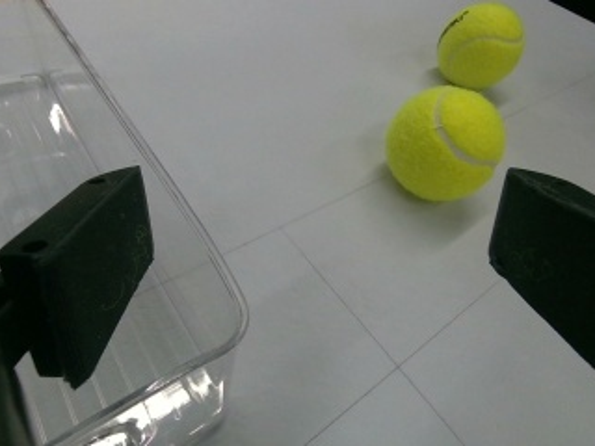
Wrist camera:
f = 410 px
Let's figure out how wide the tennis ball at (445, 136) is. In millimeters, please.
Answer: Somewhere near 62 millimeters.
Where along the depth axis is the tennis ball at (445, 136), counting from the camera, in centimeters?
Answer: That's 21 centimeters.
